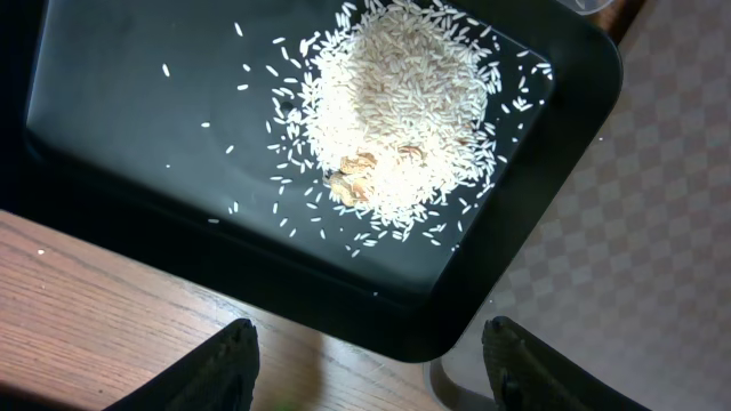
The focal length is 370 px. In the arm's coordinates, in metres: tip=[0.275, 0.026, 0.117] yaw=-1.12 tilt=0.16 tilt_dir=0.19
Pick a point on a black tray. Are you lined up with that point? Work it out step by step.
Black tray: pixel (394, 298)
Spot straight below the gripper: (358, 201)
Gap right in the picture ≈ 0.023 m
Gap up in the picture ≈ -0.067 m
Picture right, in the arm's axes = (cos(yaw), sin(yaw)) = (cos(-1.12), sin(-1.12)) = (0.436, -0.900)
Picture up, in the arm's axes = (-sin(yaw), cos(yaw)) = (0.900, 0.436)
Move = gap right × picture right + gap up × picture up = 0.023 × (0.436, -0.900) + (-0.067) × (0.900, 0.436) = (-0.050, -0.050) m
Goal = tip + move = (0.275, 0.026) + (-0.050, -0.050) = (0.225, -0.024) m
Length of the move = √((-0.050)² + (-0.050)²) = 0.071 m
Lined up (within 0.02 m)? 0.071 ≥ 0.02, so no
